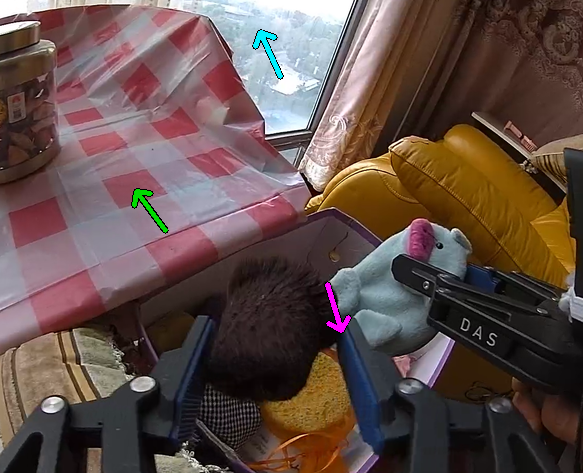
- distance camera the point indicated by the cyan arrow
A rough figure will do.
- 1054 millimeters.
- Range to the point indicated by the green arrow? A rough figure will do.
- 303 millimeters.
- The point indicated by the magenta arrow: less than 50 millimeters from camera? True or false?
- False.
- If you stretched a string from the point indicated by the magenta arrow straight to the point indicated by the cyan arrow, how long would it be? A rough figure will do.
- 1268 millimeters.
